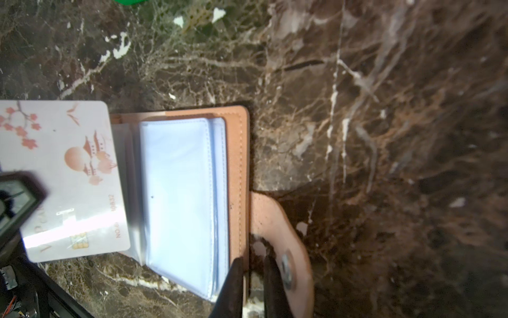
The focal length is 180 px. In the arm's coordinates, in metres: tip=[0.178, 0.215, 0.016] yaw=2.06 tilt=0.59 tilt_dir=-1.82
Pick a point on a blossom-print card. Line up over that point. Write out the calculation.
Blossom-print card: at (55, 136)
Where the gripper would land: (254, 261)
Gap right in the image ≈ -0.099 m
Gap up in the image ≈ 0.065 m
Image right, in the arm's axes = (cos(yaw), sin(yaw)) = (cos(2.06), sin(2.06)) = (-0.470, 0.883)
Image up, in the arm's axes = (-sin(yaw), cos(yaw)) = (-0.883, -0.470)
Move = gap right × image right + gap up × image up = -0.099 × (-0.470, 0.883) + 0.065 × (-0.883, -0.470) = (-0.011, -0.118) m
New position = tip + move = (0.178, 0.215) + (-0.011, -0.118) = (0.167, 0.097) m
Distance to move = √((-0.011)² + (-0.118)²) = 0.119 m
Lined up to begin with (within 0.02 m)? 0.119 ≥ 0.02, so no
